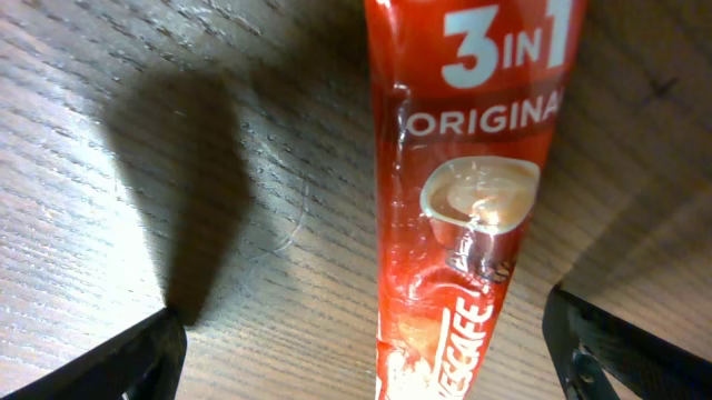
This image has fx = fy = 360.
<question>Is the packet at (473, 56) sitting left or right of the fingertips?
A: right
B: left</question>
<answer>A</answer>
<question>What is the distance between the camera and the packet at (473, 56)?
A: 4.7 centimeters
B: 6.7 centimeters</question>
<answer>A</answer>
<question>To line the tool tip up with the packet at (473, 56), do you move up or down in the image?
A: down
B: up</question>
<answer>B</answer>
